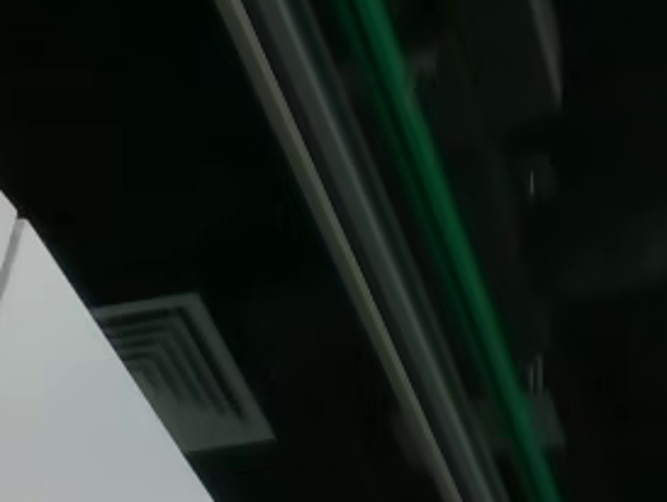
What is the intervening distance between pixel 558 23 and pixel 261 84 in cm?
64.6

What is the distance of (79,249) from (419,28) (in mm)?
841

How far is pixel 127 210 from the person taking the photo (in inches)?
112.10

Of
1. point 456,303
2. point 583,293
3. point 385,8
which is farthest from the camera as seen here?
point 583,293

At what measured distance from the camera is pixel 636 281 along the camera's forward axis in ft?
10.576

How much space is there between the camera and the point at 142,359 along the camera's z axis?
10.344 ft

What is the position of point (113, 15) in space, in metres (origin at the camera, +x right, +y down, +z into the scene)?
(-0.362, -0.386, 2.528)

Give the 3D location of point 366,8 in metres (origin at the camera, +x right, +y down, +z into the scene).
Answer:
(0.052, -0.374, 2.336)

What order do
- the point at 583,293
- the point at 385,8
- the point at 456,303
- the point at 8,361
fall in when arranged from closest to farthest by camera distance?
the point at 8,361, the point at 385,8, the point at 456,303, the point at 583,293

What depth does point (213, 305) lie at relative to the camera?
302.5 centimetres

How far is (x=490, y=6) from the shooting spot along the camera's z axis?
2.527 m

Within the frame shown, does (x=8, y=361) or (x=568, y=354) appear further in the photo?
(x=568, y=354)

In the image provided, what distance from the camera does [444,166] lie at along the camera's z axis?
2.722m

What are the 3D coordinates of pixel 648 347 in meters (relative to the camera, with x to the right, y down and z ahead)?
(0.729, 0.221, 3.390)

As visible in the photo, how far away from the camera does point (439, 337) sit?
9.532ft

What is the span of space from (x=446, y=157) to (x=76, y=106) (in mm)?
663

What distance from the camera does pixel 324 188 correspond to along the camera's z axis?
255.6cm

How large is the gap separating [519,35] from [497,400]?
779 millimetres

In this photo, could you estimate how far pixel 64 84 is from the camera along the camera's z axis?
2637mm

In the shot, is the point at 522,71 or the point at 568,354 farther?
the point at 568,354

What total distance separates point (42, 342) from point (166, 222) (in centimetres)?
195.9

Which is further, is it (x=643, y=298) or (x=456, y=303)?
(x=643, y=298)

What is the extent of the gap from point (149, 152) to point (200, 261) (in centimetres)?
28.9
